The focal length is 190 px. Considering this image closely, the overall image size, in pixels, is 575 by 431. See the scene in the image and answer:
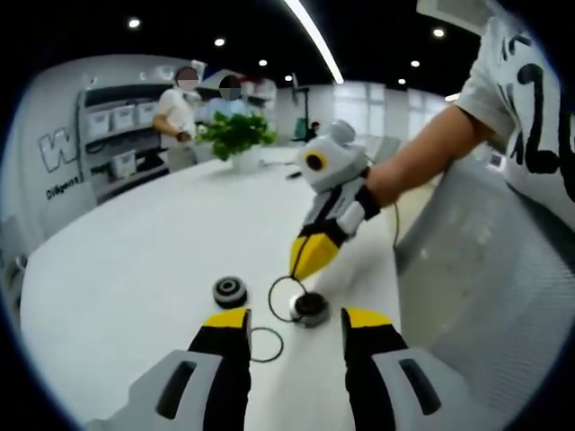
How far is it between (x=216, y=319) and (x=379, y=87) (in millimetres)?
5547

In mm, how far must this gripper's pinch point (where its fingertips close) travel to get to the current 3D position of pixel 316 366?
86

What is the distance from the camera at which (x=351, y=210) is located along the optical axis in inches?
7.31

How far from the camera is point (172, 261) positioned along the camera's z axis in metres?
0.28

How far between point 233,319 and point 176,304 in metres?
0.17

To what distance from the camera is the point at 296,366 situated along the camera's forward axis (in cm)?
14.2

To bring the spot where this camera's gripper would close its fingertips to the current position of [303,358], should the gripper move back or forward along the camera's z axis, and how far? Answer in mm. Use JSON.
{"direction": "forward", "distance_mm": 35}

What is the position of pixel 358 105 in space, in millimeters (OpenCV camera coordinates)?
(1707, -3037, 4147)

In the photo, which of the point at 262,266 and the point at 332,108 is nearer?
the point at 262,266

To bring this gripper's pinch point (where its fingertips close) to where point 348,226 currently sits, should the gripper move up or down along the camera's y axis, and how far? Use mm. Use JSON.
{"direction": "up", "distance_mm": 53}

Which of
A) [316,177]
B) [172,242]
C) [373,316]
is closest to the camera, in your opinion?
[373,316]

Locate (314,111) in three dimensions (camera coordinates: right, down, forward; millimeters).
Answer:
(603, -3012, 4629)

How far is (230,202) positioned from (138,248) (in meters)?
0.28

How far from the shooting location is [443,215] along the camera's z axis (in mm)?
230

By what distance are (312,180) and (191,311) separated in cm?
22.9

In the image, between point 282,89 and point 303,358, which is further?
point 282,89

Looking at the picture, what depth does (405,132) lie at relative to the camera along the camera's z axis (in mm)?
3897

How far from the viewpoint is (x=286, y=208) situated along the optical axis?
0.47m

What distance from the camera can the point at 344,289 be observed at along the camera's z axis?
9.20 inches

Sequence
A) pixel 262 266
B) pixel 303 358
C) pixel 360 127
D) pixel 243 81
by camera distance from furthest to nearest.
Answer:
pixel 360 127
pixel 243 81
pixel 262 266
pixel 303 358

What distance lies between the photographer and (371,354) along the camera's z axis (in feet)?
0.19

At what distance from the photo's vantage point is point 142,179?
6.293 feet

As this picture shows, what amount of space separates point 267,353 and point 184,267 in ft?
0.65

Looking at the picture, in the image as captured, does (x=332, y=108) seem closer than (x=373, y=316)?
No

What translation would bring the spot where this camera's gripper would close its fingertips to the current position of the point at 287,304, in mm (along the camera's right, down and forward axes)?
(-10, 42, 99)

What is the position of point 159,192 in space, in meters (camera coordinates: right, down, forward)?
(-0.574, -0.123, 0.670)

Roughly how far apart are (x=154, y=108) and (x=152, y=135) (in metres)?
0.70
